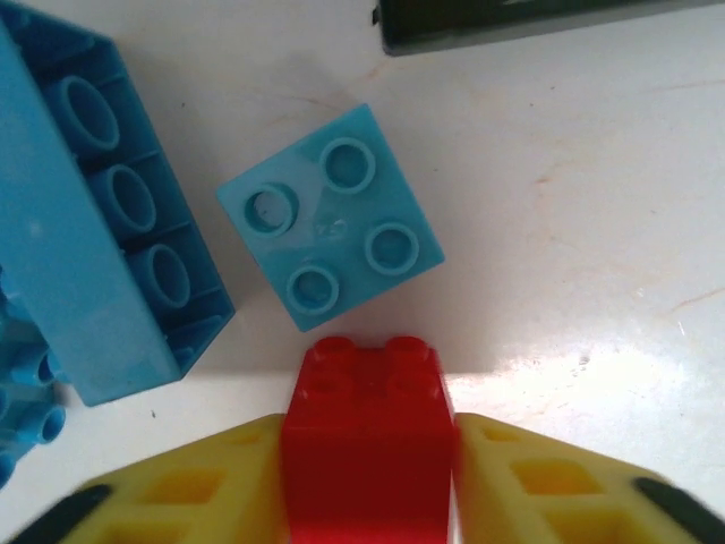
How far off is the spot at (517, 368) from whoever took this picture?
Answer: about 4.3 in
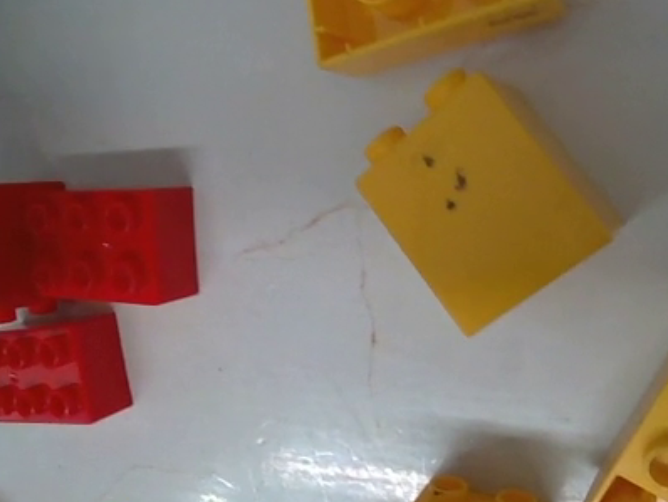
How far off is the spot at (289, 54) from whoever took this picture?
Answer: about 6.8 in
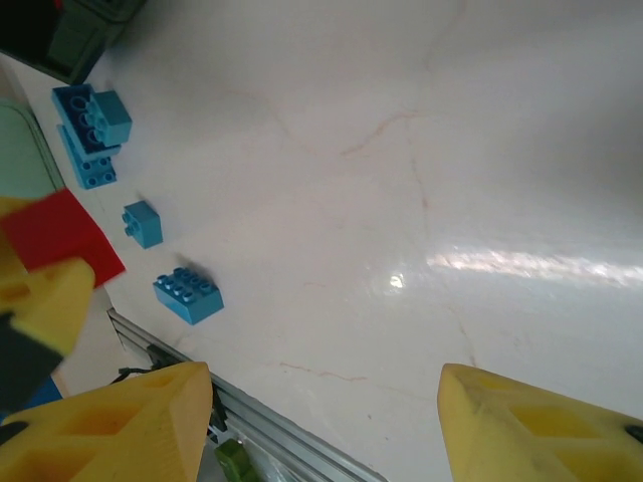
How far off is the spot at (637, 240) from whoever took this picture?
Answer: about 4.3 in
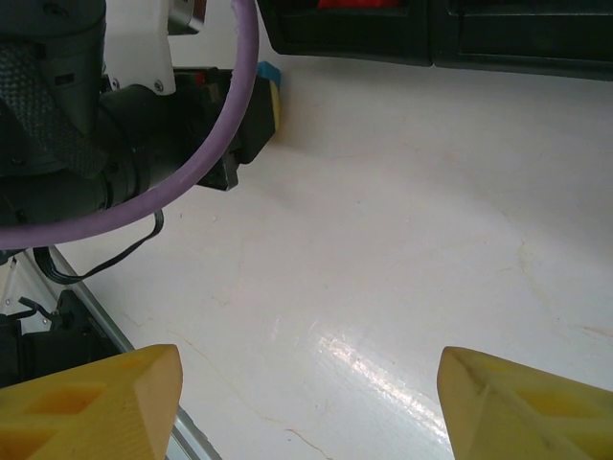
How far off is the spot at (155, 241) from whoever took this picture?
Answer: about 15.0 in
